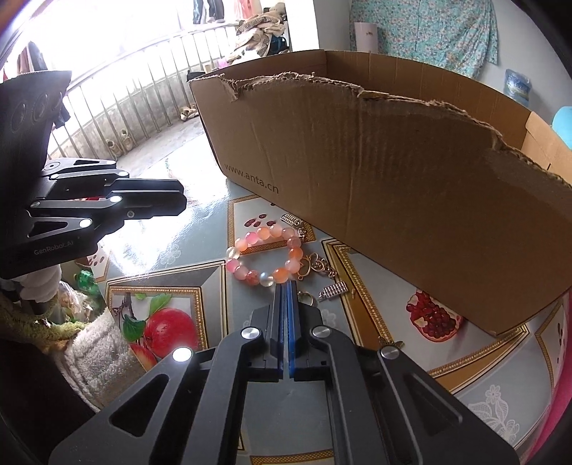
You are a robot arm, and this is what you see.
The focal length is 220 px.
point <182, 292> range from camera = 15 centimetres
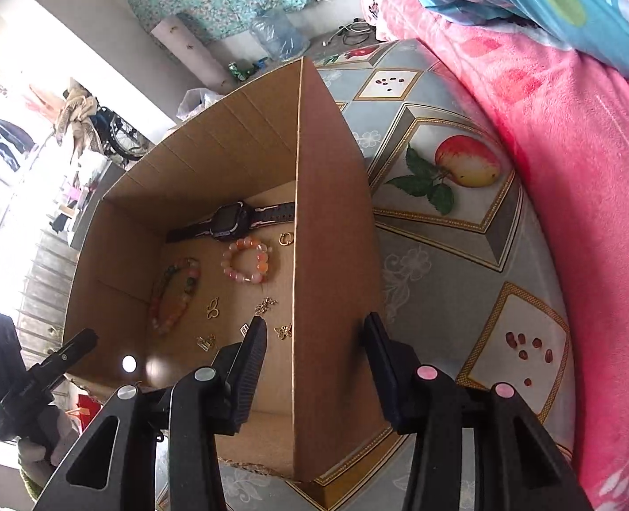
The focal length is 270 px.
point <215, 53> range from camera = 155 centimetres
